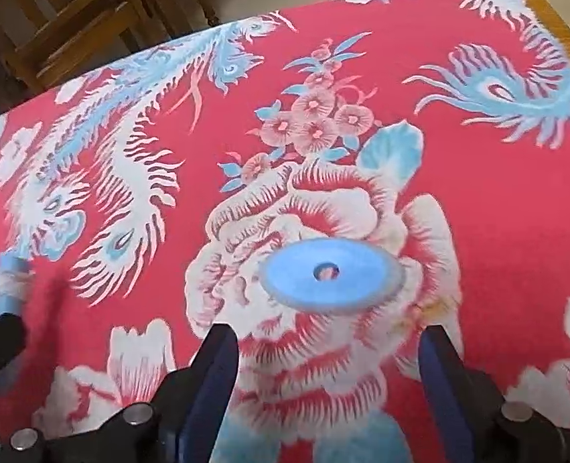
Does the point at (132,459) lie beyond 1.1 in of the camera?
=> Yes.
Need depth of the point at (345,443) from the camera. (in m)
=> 0.118 m.
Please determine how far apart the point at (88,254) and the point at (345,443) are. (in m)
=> 0.159 m.
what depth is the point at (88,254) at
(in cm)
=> 20.2 cm.
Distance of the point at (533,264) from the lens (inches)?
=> 5.0 in.
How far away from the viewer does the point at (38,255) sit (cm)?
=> 21.8 cm.
